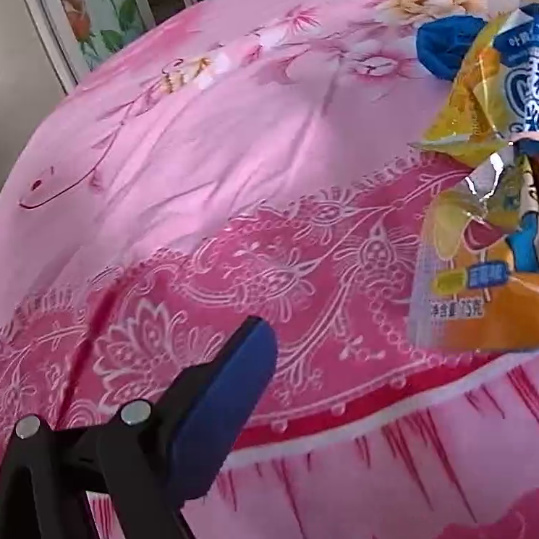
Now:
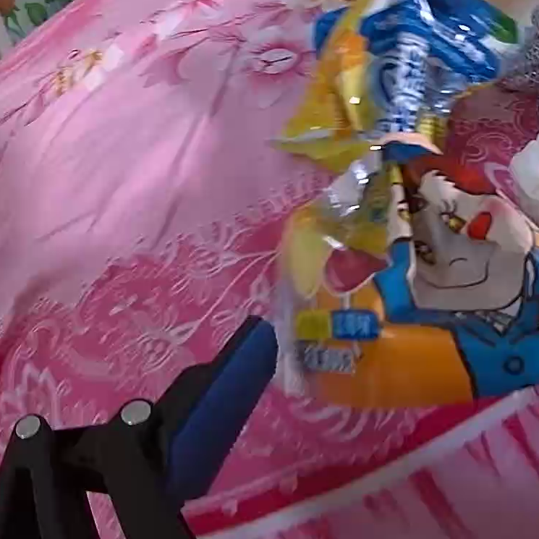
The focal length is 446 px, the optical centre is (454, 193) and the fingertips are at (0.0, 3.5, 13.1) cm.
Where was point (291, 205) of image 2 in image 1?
[402, 174]
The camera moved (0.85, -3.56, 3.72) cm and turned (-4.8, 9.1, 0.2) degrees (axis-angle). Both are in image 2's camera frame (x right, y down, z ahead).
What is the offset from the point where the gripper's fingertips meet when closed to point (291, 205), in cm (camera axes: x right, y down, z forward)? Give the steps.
In image 1: (402, 174)
Lens distortion: small
Without the rotation = (402, 174) rotated by (4.8, -9.1, -0.2) degrees = (327, 135)
Parallax in y = 135 − 205 = -70 px
Pixels from centre = 135 − 193 = -58 px
Depth = (focal length × move down − pixels from centre × move ahead) / parallax = (446 × (-3.56) − (-58) × 3.72) / (-70) = (-1587.76 − (-215.76)) / (-70) = -1372 / (-70) = 19.6 cm
Right of the camera ≈ -7.5 cm
Down from the camera ≈ 0.6 cm
Offset = (right, down, depth) − fingertips = (-7.5, 0.6, 19.6) − (0.0, 3.5, 13.1) = (-7.5, -2.9, 6.5) cm
Between the fingers? no
